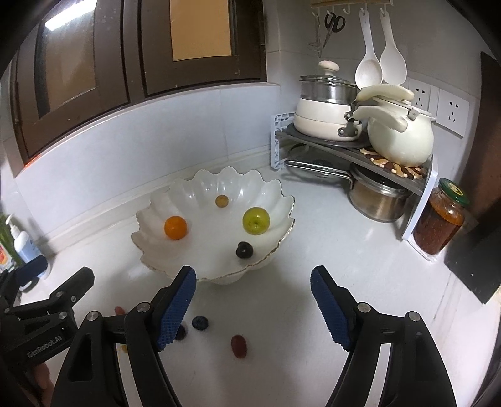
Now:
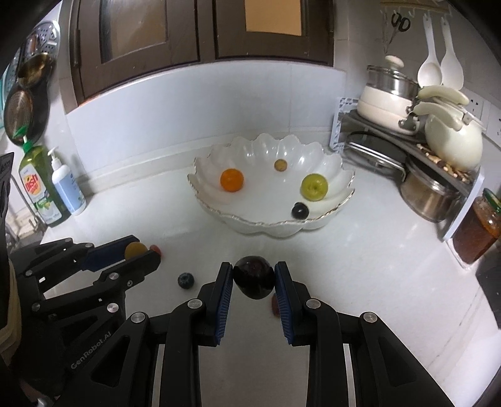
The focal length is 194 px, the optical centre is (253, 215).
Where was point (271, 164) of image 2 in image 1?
[212, 202]
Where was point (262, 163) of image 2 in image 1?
[204, 202]
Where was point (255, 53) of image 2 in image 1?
[184, 83]
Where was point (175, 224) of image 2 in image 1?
[132, 281]
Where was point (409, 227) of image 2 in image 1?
[364, 233]
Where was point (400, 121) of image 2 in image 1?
[339, 129]
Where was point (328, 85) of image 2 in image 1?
[262, 103]
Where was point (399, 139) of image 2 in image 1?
[340, 149]
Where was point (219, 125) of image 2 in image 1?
[156, 168]
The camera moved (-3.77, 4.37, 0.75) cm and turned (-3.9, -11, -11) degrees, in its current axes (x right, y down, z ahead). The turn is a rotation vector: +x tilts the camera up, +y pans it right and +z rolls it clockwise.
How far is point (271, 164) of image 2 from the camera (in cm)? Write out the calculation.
Same point in image 1: (212, 202)
Lens distortion: small
Without the rotation = (212, 202) rotated by (3.9, 11, 11) degrees = (254, 185)
Shift in y = 185 − 164 = 21 px
Pixels from centre = 185 − 215 = -30 px
Depth = (focal length × move down − pixels from centre × move ahead) ÷ shift = (194 × 4.37 − (-30) × 0.75) ÷ 21 = (847.78 − (-22.5)) ÷ 21 = 870.28 ÷ 21 = 41.4 cm
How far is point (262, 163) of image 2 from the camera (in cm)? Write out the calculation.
Same point in image 1: (204, 202)
Lens distortion: small
Without the rotation = (204, 202) rotated by (3.9, 11, 11) degrees = (246, 184)
Shift in y = 184 − 163 = 21 px
Pixels from centre = 184 − 215 = -31 px
Depth = (focal length × move down − pixels from centre × move ahead) ÷ shift = (194 × 4.37 − (-31) × 0.75) ÷ 21 = (847.78 − (-23.25)) ÷ 21 = 871.03 ÷ 21 = 41.5 cm
